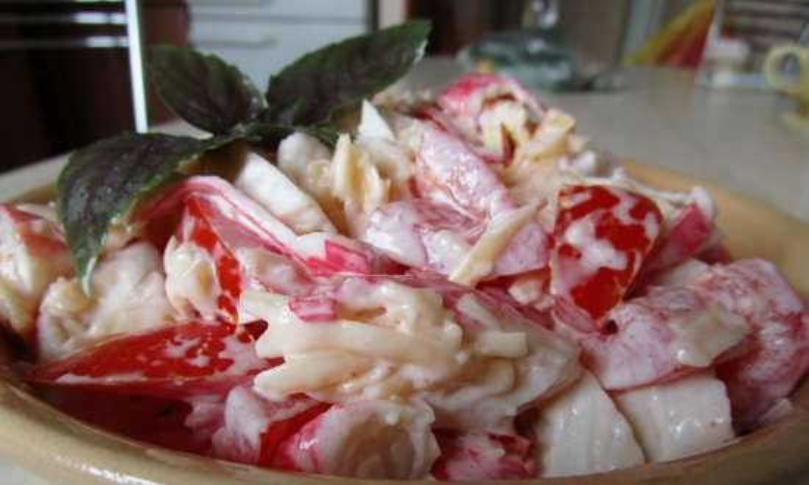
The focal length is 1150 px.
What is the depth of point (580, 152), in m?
0.27
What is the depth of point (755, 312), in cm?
23.1
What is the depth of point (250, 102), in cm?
28.2
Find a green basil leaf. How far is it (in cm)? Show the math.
Position in the image: (115, 185)
Endpoints: (65, 231), (230, 138)
Size in the image = sqrt((230 - 65)**2 + (231 - 138)**2) = 189 px
Physical size ~ 3.8 cm
Depth = focal length * physical size / size in the image = 1150 * 3.8 / 189 = 23.1 cm
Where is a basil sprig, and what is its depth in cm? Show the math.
Position in the image: (227, 121)
Endpoints: (56, 206), (427, 24)
Size in the image = sqrt((427 - 56)**2 + (206 - 24)**2) = 413 px
Physical size ~ 9.9 cm
Depth = focal length * physical size / size in the image = 1150 * 9.9 / 413 = 27.6 cm
